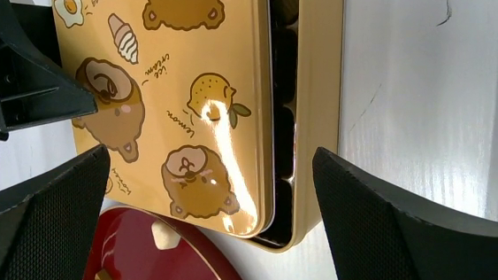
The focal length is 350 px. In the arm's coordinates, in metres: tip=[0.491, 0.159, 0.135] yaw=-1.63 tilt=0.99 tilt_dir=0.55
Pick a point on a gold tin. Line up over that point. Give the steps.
Gold tin: at (319, 71)
Where the gripper would land: (268, 141)
Offset right in the image ≈ 0.013 m
Offset up in the image ≈ 0.037 m
Image right, in the arm's axes = (cos(yaw), sin(yaw)) = (cos(-1.63), sin(-1.63)) = (-0.059, -0.998)
Image up, in the arm's axes = (-sin(yaw), cos(yaw)) = (0.998, -0.059)
Move = offset right * image right + offset up * image up = 0.013 * (-0.059, -0.998) + 0.037 * (0.998, -0.059) = (0.036, -0.015) m
Goal = tip + move = (0.491, 0.159) + (0.036, -0.015) = (0.527, 0.144) m
Length of the move = sqrt(0.036^2 + (-0.015)^2) = 0.039 m
Lined up already (within 0.02 m)? 0.039 >= 0.02, so no
